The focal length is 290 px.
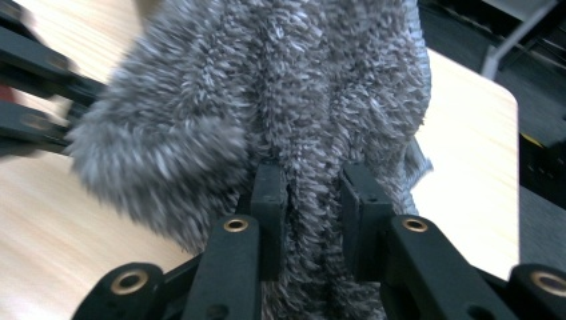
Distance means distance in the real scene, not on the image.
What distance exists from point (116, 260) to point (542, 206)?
5.778 ft

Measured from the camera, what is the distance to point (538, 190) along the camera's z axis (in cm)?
135.4

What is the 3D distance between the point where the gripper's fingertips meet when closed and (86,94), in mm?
101

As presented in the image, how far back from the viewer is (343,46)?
9.1 centimetres

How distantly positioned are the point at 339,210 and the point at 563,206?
1816mm

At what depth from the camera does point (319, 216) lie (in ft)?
0.28

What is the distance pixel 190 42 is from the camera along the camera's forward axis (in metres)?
0.09

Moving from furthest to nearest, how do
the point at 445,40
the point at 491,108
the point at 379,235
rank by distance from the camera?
the point at 445,40, the point at 491,108, the point at 379,235

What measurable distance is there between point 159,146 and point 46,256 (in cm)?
16.9

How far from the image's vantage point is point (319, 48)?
88 millimetres

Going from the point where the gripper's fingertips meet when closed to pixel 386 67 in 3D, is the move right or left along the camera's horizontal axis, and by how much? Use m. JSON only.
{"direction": "right", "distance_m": 0.024}

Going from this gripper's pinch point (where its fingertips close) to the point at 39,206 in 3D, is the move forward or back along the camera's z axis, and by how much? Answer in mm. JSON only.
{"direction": "forward", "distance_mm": 87}

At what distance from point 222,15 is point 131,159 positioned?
5.0 cm

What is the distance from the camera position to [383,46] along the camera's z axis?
0.09 m

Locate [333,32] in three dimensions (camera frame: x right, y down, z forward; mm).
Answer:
(16, -40, 90)

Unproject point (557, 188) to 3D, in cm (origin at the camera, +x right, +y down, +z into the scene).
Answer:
(129.3, 13.6, 135.7)

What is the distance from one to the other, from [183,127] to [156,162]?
0.49 inches

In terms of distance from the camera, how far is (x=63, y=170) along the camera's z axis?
21.7cm

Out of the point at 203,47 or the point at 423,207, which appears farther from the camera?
the point at 423,207

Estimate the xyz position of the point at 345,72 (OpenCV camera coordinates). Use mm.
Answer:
(20, -28, 94)

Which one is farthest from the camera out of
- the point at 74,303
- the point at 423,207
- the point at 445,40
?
the point at 445,40

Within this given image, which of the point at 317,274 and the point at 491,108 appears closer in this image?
the point at 317,274

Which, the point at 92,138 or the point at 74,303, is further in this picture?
the point at 74,303

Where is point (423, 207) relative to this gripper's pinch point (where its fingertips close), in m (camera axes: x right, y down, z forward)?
(0.124, 0.038, 0.159)

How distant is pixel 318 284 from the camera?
8.7 cm

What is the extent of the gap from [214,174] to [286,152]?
0.02 meters

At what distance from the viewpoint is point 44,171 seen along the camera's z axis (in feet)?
0.70
